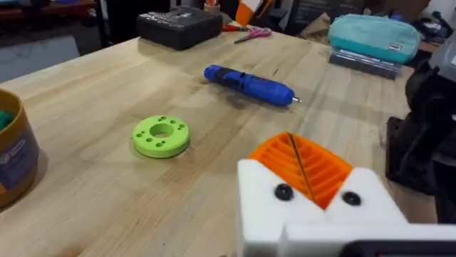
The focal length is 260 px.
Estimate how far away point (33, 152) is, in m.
0.317
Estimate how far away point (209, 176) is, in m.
0.372
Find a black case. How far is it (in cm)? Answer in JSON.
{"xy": [178, 26], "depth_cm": 70.2}
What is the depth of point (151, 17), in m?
0.739
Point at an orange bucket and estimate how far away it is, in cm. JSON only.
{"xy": [14, 157], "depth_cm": 28.3}
